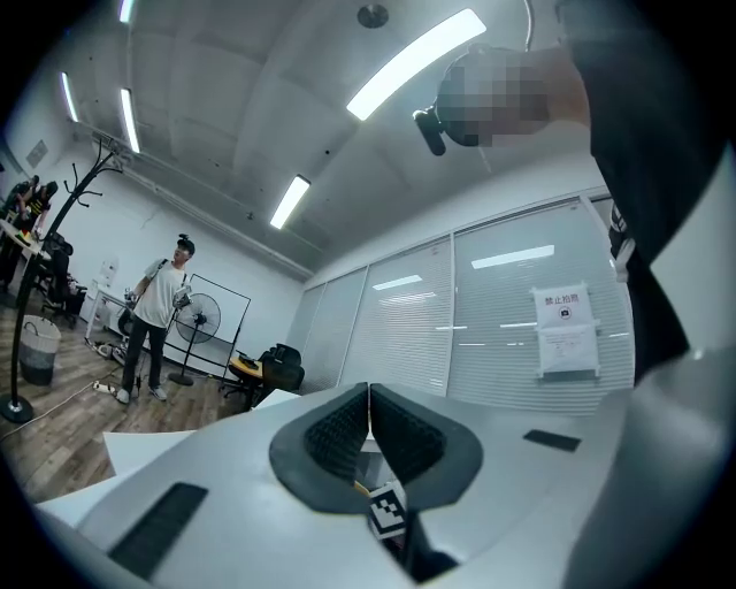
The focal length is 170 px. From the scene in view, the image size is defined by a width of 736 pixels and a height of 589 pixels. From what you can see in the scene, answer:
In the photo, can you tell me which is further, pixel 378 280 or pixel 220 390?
pixel 220 390

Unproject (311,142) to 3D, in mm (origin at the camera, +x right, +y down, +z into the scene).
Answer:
(-873, -2340, 2061)

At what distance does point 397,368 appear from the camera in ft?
4.59

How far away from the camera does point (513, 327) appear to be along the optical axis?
87.8 cm

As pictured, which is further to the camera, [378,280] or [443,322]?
[378,280]

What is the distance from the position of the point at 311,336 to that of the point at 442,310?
90.02 inches

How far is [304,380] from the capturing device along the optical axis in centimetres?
251.2

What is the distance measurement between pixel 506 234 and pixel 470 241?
29.7cm

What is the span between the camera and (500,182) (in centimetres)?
126.5

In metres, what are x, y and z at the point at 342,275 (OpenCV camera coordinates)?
(-0.429, -0.325, 2.790)

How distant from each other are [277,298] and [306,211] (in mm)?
2052

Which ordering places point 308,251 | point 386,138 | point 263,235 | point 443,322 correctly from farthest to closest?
point 308,251, point 263,235, point 386,138, point 443,322

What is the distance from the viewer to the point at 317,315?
2948 millimetres

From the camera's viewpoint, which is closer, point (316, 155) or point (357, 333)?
point (357, 333)

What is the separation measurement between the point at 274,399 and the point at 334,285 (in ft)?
8.31

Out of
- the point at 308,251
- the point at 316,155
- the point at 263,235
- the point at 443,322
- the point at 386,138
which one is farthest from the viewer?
the point at 308,251

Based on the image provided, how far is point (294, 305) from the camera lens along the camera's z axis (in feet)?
13.05

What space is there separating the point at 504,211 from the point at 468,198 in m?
0.46

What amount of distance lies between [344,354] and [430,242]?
1.58 meters

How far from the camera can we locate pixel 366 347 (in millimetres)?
1780

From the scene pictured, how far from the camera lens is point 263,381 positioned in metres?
1.69

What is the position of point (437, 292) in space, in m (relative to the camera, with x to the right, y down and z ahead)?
(0.578, -0.022, 1.393)

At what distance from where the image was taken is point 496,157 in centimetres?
135.8
